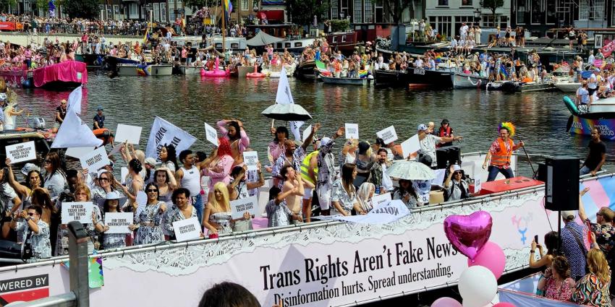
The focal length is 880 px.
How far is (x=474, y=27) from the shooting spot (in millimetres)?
60688

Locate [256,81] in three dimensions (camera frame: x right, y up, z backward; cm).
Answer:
(-304, 427, -5266)

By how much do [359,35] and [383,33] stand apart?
189 cm

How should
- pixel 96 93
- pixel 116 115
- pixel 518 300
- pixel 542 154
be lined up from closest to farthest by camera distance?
pixel 518 300 → pixel 542 154 → pixel 116 115 → pixel 96 93

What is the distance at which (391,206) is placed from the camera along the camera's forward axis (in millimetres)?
10320

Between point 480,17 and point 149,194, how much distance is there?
60.2 metres

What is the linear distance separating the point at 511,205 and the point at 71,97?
7928mm

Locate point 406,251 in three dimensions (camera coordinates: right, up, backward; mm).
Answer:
(1188, -1175, -10625)

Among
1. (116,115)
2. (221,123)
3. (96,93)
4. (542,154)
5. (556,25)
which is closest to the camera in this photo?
(221,123)

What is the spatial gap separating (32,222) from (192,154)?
10.1 ft

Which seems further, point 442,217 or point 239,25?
point 239,25

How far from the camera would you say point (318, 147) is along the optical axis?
14445 mm

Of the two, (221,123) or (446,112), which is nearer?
(221,123)

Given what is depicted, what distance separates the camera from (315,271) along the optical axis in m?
9.98

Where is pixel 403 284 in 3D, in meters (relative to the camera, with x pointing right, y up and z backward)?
(1.16, -1.58, -10.64)

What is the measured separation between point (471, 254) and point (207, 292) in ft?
19.9

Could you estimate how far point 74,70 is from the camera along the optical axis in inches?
1897

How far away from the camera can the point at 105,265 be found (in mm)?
8875

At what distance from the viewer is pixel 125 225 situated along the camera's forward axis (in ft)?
32.9

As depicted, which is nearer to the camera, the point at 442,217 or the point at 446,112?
the point at 442,217

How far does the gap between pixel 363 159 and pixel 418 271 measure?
352 cm

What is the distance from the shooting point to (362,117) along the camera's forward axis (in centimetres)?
3559

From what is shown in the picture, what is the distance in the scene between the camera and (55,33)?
242 feet
